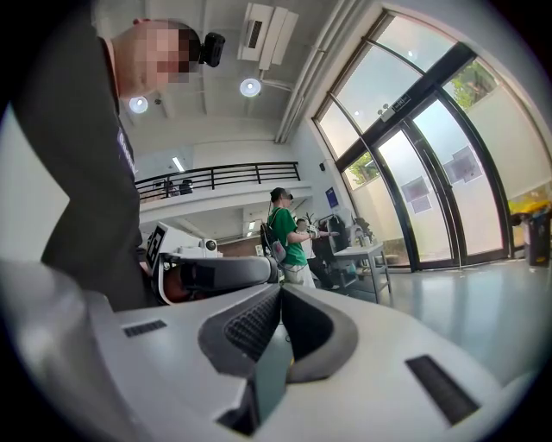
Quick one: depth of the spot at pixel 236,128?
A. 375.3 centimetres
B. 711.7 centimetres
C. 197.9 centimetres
A

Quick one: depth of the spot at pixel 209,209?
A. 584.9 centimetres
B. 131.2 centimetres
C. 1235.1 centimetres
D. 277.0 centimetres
D

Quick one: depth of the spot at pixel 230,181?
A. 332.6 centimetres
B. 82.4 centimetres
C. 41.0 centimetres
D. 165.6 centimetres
A

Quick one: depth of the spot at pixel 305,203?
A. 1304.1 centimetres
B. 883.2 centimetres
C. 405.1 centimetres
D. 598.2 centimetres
C

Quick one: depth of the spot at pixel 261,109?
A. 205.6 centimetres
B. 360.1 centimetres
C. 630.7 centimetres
B

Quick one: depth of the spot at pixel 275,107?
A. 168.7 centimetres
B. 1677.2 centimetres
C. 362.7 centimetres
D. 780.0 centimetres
C

